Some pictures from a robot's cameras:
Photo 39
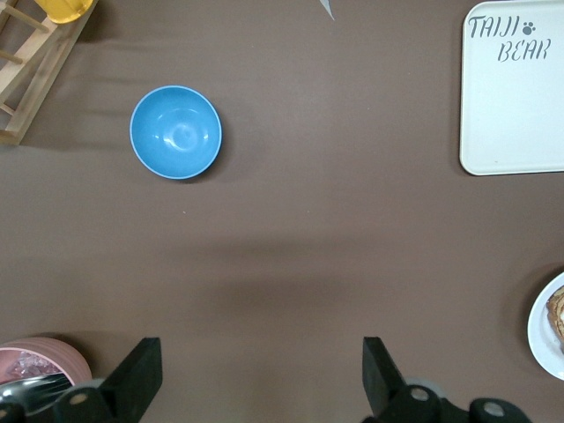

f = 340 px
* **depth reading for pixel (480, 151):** 55.8 cm
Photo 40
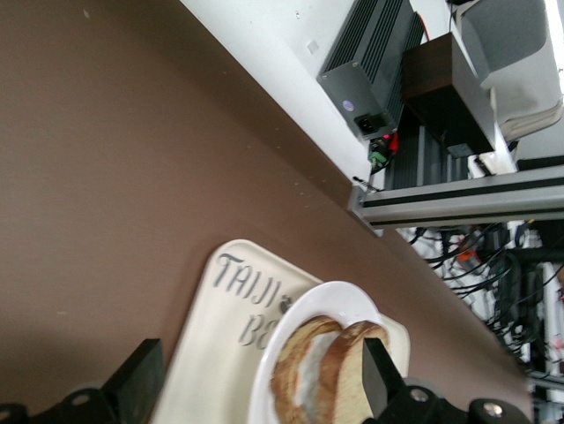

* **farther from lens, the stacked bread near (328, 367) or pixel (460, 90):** Pixel (460, 90)
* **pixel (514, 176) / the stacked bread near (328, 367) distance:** 26.8 cm
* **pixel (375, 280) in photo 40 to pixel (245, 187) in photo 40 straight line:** 25.8 cm
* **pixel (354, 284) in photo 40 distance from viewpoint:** 44.8 cm
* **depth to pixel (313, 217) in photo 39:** 57.1 cm
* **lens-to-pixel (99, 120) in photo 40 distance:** 23.6 cm
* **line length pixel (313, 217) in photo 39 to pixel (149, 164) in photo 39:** 27.0 cm
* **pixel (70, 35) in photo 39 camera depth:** 50.8 cm
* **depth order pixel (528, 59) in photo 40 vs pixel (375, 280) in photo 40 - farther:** Pixel (528, 59) in photo 40
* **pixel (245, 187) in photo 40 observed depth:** 32.7 cm
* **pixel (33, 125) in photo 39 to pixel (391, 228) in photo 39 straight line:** 60.7 cm
